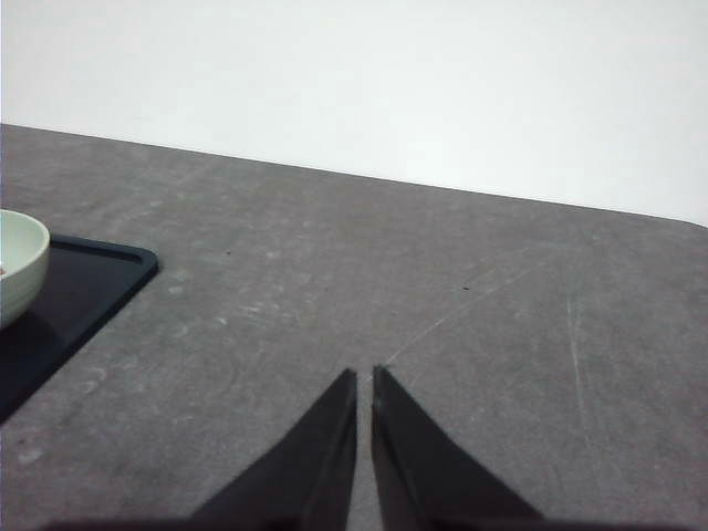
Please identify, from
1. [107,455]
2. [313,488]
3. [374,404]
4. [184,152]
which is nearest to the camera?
[313,488]

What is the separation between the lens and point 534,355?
0.386 m

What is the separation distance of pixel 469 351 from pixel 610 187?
1.452ft

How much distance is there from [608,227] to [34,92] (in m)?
0.820

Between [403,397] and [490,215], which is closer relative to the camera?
[403,397]

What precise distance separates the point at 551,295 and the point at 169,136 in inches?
22.31

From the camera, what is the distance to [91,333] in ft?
1.123

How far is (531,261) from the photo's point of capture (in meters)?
0.535

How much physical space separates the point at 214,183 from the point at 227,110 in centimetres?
13.6

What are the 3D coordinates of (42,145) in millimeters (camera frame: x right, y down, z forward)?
(-432, -160, 676)

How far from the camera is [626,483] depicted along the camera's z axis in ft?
0.939

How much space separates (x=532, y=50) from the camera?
0.628 m

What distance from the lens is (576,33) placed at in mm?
614

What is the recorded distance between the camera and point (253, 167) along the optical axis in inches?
27.57

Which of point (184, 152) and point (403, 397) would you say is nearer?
point (403, 397)

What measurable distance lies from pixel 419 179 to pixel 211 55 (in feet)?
1.074

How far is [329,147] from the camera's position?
711 millimetres

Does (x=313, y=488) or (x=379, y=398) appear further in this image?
(x=379, y=398)

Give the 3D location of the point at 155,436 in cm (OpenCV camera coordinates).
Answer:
(-11.5, 9.5, 27.7)

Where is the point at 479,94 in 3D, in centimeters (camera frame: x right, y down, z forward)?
(15.2, -22.3, 65.8)

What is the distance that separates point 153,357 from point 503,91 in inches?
21.15

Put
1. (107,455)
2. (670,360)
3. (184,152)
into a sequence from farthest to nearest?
(184,152), (670,360), (107,455)

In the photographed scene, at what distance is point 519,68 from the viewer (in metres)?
0.639
